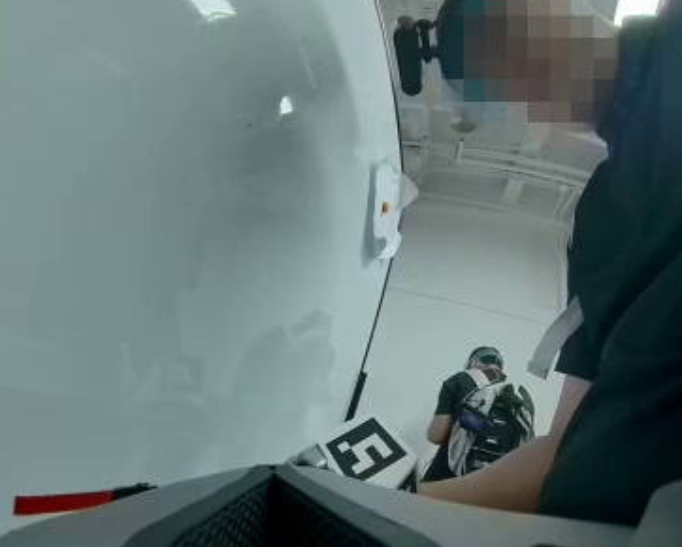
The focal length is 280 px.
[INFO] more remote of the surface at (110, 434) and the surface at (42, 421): the surface at (110, 434)
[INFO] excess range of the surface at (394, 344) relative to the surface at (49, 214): 2093mm
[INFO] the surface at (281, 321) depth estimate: 263mm
